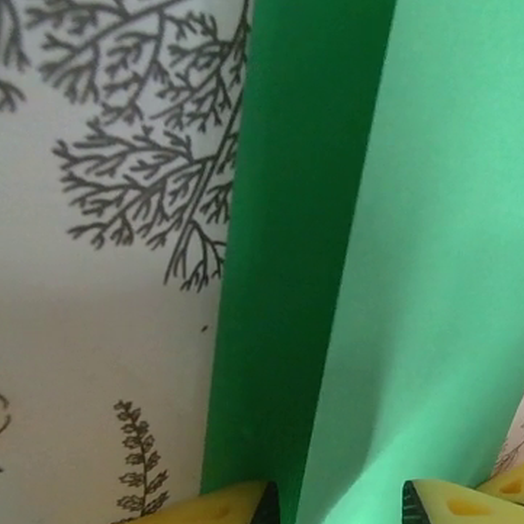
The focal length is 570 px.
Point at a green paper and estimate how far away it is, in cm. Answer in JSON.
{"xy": [322, 9], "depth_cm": 5.7}
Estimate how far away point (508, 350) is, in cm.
12.7
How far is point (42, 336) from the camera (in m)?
0.056
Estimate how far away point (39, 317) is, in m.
0.055
